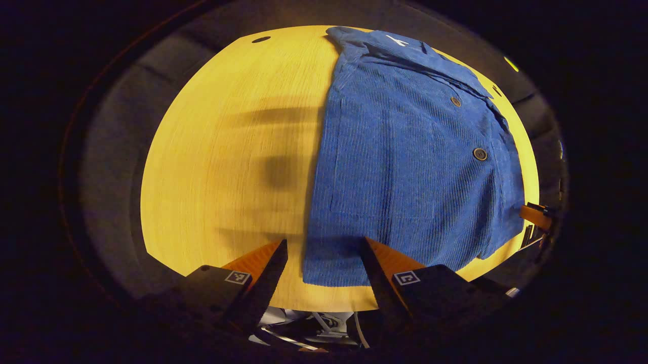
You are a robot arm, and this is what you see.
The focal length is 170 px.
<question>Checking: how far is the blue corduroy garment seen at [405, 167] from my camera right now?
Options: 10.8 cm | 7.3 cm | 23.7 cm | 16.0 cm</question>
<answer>16.0 cm</answer>
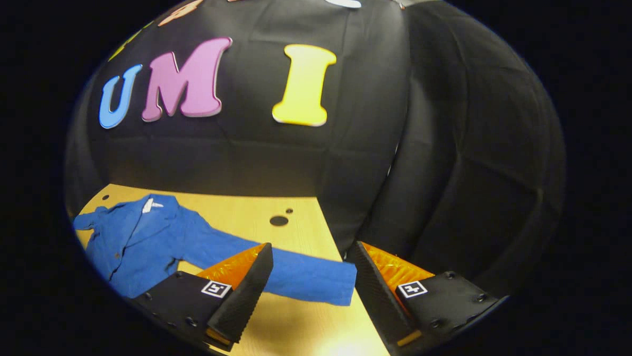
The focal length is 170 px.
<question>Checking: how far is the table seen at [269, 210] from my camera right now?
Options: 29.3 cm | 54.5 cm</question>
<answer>54.5 cm</answer>
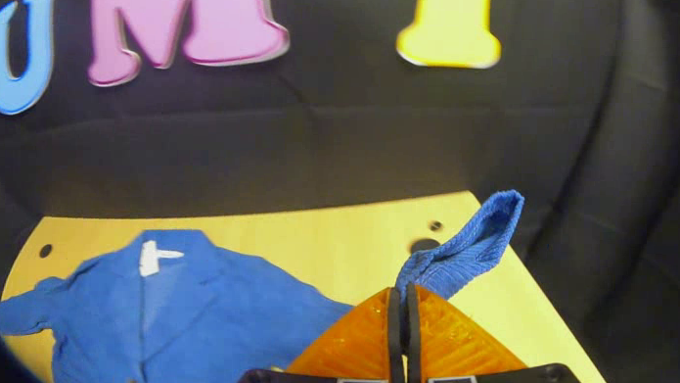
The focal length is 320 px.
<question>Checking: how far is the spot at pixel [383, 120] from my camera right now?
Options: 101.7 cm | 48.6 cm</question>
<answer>48.6 cm</answer>
